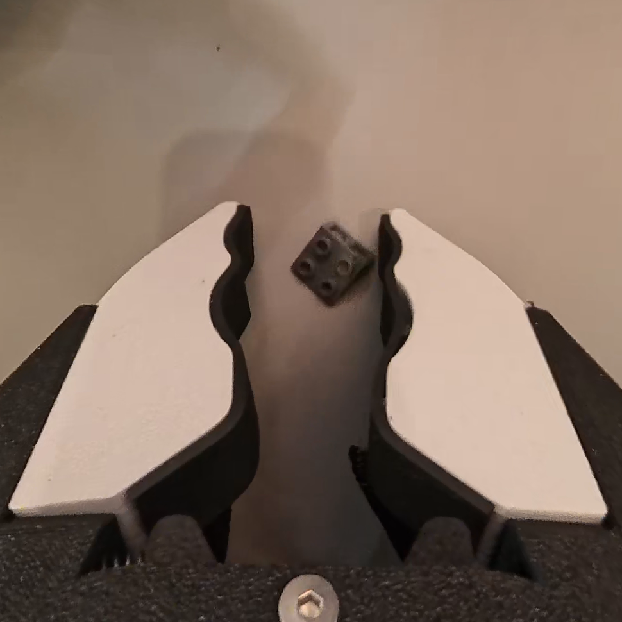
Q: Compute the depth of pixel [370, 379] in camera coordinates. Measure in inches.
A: 5.6 in
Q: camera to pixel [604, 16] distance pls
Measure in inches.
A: 5.9 in
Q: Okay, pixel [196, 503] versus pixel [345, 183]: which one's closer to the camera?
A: Pixel [196, 503]
